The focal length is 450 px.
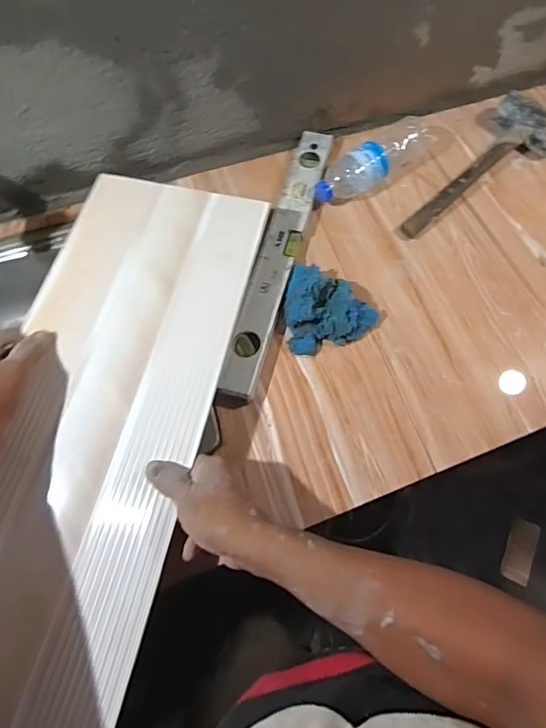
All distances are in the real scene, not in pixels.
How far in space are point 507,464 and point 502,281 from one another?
38.69 inches

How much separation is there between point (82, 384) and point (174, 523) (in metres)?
0.177

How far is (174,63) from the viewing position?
535mm

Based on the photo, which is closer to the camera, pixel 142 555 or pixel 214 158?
pixel 142 555

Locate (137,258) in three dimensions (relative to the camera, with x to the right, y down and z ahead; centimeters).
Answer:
(-16.2, -13.9, 56.9)

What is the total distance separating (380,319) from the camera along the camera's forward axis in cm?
59.4

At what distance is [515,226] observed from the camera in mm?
628

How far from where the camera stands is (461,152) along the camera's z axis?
0.672 meters

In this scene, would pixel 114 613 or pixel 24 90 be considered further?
pixel 24 90

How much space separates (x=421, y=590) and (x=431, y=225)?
48.5 centimetres

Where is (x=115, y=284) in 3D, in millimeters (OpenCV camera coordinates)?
(-183, -105, 561)

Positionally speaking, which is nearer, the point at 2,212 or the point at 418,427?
the point at 418,427

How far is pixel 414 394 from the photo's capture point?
0.565 m

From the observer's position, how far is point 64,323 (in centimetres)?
54.9

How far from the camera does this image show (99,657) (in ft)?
1.503

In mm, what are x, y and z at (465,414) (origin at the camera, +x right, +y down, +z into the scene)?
(238, 55, 550)

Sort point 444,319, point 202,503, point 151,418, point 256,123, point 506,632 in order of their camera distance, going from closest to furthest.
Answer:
1. point 506,632
2. point 202,503
3. point 151,418
4. point 444,319
5. point 256,123

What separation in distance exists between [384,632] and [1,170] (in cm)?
71.8

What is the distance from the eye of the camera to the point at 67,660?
0.461 metres

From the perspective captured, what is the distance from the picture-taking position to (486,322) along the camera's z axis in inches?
22.83

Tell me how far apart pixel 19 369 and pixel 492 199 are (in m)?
0.665

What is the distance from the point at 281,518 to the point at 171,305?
269mm

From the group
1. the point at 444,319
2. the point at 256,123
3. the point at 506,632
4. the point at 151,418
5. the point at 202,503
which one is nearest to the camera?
the point at 506,632
